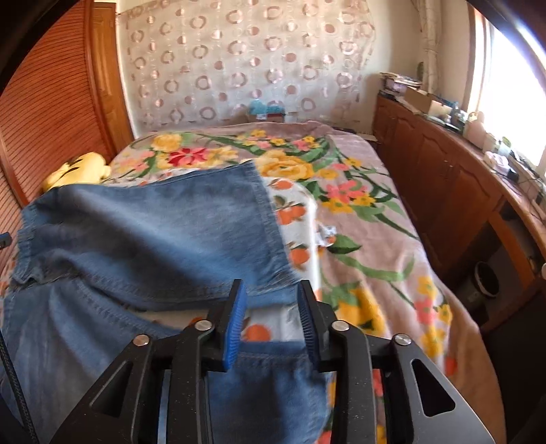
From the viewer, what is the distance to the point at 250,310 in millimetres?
165

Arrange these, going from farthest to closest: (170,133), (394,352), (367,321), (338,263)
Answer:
1. (170,133)
2. (338,263)
3. (367,321)
4. (394,352)

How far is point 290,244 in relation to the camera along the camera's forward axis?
21.0 centimetres

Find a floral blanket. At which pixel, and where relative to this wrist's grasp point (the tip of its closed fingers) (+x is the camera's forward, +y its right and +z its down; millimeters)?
(358,204), offset (531, 286, -132)

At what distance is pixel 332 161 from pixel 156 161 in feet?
2.600

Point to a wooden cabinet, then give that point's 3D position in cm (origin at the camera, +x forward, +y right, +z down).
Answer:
(443, 191), at (86.3, 93.6, -23.2)

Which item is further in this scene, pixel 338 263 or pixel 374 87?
pixel 374 87

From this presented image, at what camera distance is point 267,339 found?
14.9 centimetres

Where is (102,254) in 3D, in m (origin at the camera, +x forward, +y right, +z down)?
(0.168, -0.174, 0.022)

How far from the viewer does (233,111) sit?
1.621 metres

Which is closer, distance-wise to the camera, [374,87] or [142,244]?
[142,244]

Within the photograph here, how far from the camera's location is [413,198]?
116.7cm

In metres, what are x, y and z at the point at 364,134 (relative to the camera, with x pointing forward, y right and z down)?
(1.659, 0.841, -0.908)

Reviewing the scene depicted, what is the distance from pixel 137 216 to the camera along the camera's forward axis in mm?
203

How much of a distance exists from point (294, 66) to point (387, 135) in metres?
0.938

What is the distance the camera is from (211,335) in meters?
0.072

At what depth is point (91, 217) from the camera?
0.628ft

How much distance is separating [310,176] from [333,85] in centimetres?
124.0

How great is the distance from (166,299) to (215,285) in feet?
0.142
